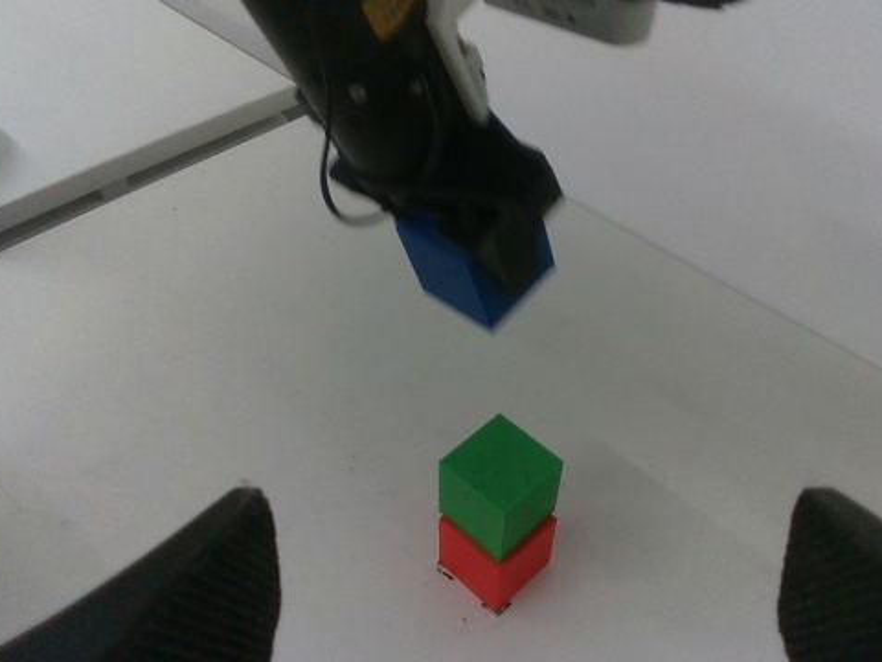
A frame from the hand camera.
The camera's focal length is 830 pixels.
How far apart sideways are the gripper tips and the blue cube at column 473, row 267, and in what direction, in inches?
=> Roughly 0.5 inches to the left.
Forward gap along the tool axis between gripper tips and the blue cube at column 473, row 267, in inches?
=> 9.4 inches more.
